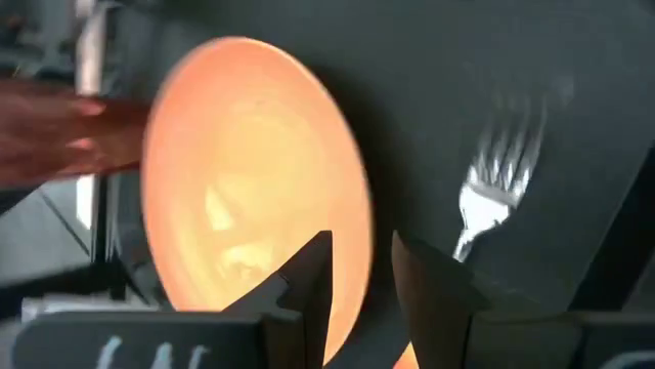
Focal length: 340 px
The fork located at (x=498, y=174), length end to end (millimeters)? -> 84 millimeters.
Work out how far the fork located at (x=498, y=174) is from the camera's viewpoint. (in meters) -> I'd say 0.165 meters.
